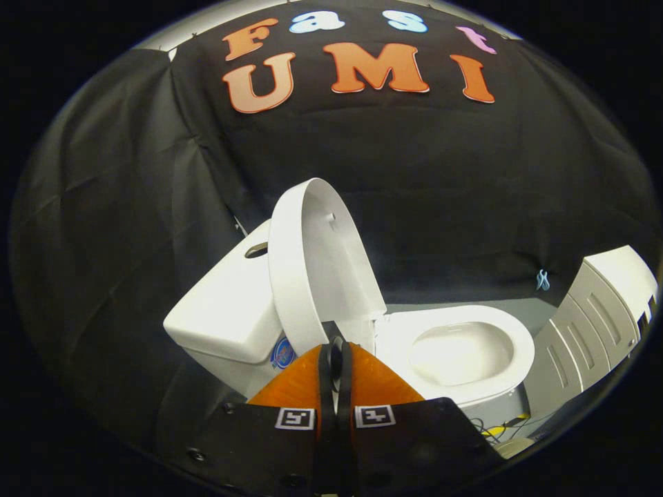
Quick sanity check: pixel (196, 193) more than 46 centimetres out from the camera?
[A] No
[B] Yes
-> B
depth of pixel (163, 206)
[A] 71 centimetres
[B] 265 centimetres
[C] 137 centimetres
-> A
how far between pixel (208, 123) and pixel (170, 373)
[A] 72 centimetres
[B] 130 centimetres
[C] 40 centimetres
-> B
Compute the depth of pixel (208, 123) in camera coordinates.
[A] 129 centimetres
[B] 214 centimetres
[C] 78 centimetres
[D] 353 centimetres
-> C
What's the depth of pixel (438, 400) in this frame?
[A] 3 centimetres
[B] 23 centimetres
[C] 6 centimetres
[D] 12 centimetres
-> C
